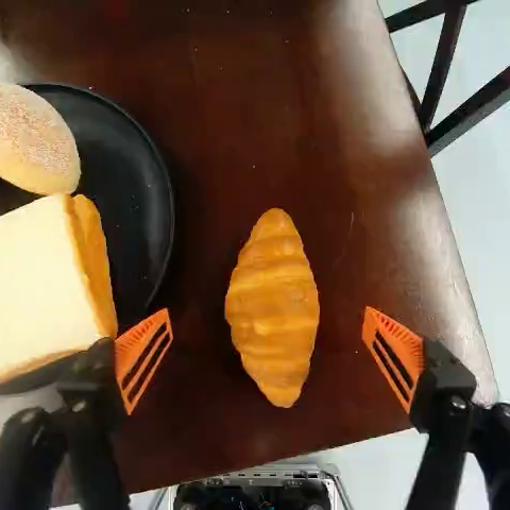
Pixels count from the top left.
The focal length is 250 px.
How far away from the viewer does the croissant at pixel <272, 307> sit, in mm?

166 mm.

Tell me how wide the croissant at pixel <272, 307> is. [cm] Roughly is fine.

Just about 7 cm.

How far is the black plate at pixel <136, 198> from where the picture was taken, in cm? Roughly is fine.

It's 21 cm away.

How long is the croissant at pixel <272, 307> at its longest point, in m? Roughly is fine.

Roughly 0.14 m.

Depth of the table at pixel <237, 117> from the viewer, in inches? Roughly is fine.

About 9 in from the camera.

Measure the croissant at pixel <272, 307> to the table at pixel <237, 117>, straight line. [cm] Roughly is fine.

Roughly 18 cm in a straight line.

